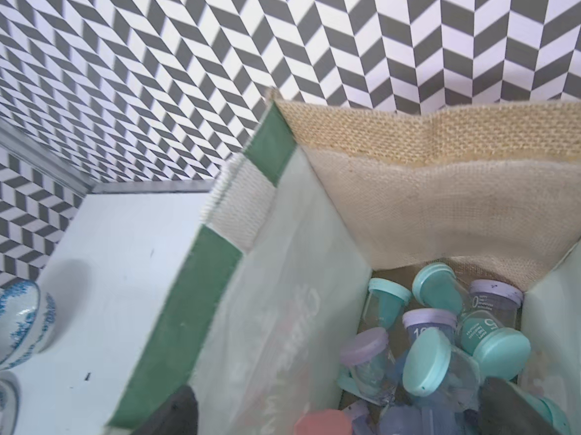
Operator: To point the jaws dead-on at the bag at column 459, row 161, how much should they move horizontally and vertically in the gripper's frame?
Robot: Right 2.8 inches, up 1.3 inches.
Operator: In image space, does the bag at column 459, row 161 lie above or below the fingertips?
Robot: Above.
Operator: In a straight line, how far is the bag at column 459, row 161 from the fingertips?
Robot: Approximately 4.8 inches.
